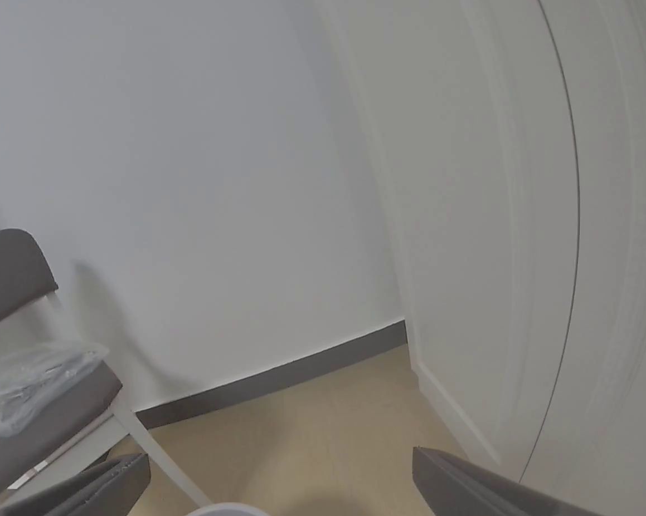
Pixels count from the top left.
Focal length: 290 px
distance camera to point x=375, y=416: 68 cm.
point x=241, y=143 depth from viewpoint: 68 cm.
point x=370, y=78 depth from viewpoint: 42 cm.
